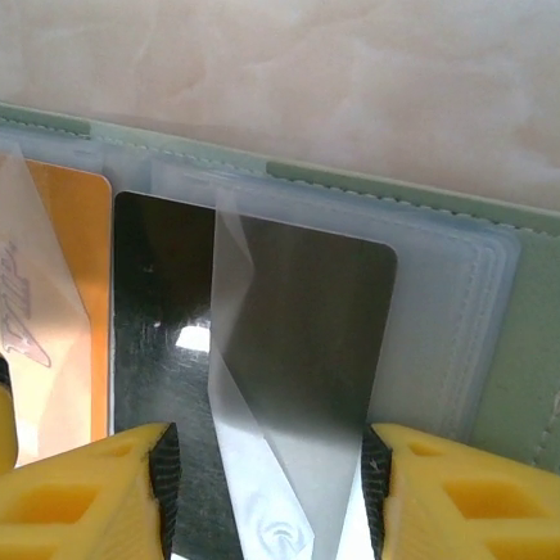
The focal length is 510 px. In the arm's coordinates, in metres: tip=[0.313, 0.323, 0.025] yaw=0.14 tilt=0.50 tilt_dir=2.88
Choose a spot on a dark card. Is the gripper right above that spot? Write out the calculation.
Dark card: at (294, 330)
Spot straight below the gripper: (287, 428)
Offset right in the image ≈ 0.001 m
Offset up in the image ≈ 0.021 m
Image right, in the arm's axes = (cos(yaw), sin(yaw)) = (cos(0.14), sin(0.14)) = (0.990, 0.140)
Image up, in the arm's axes = (-sin(yaw), cos(yaw)) = (-0.140, 0.990)
Move = offset right × image right + offset up × image up = 0.001 × (0.990, 0.140) + 0.021 × (-0.140, 0.990) = (-0.002, 0.021) m
Goal = tip + move = (0.313, 0.323) + (-0.002, 0.021) = (0.311, 0.344) m
Length of the move = √((-0.002)² + 0.021²) = 0.021 m
Lined up (within 0.02 m)? 0.021 ≥ 0.02, so no
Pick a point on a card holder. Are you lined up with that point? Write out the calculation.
Card holder: at (556, 330)
Spot straight below the gripper: (287, 428)
Offset right in the image ≈ 0.043 m
Offset up in the image ≈ 0.028 m
Image right, in the arm's axes = (cos(yaw), sin(yaw)) = (cos(0.14), sin(0.14)) = (0.990, 0.140)
Image up, in the arm's axes = (-sin(yaw), cos(yaw)) = (-0.140, 0.990)
Move = offset right × image right + offset up × image up = 0.043 × (0.990, 0.140) + 0.028 × (-0.140, 0.990) = (0.039, 0.034) m
Goal = tip + move = (0.313, 0.323) + (0.039, 0.034) = (0.352, 0.357) m
Length of the move = √(0.039² + 0.034²) = 0.052 m
Lined up (within 0.02 m)? 0.052 ≥ 0.02, so no
